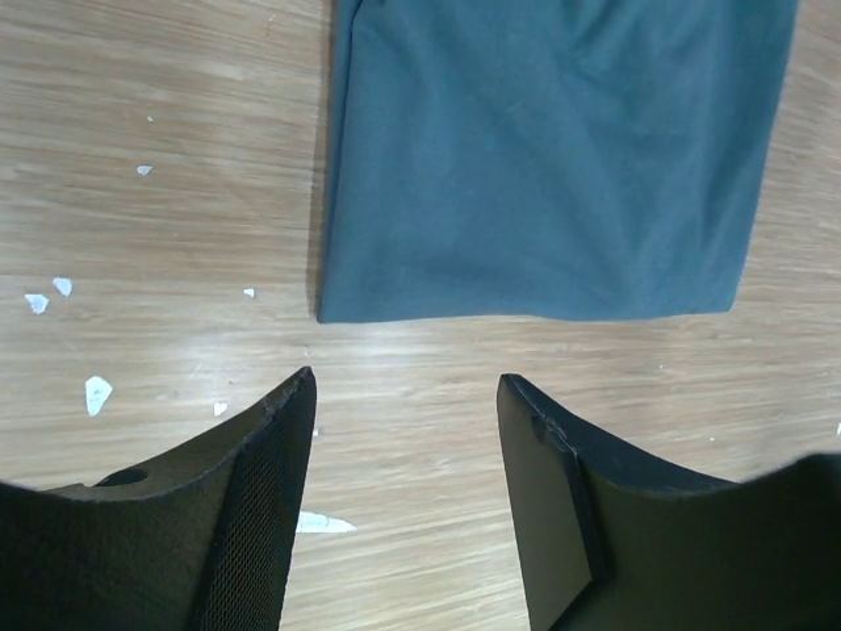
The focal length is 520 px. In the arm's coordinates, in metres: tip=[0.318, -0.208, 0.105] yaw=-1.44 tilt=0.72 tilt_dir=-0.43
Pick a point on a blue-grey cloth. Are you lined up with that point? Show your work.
Blue-grey cloth: at (549, 158)
Going straight down, the gripper lands at: (326, 307)
Gap right in the image ≈ 0.116 m
Gap up in the image ≈ 0.063 m
Image right, in the arm's axes = (cos(yaw), sin(yaw)) = (cos(-1.44), sin(-1.44)) = (0.130, -0.991)
Image up, in the arm's axes = (-sin(yaw), cos(yaw)) = (0.991, 0.130)
Move = gap right × image right + gap up × image up = 0.116 × (0.130, -0.991) + 0.063 × (0.991, 0.130) = (0.078, -0.107) m
Target = tip + move = (0.318, -0.208) + (0.078, -0.107) = (0.396, -0.315) m
Length of the move = √(0.078² + (-0.107)²) = 0.132 m
Lined up (within 0.02 m)? 0.132 ≥ 0.02, so no
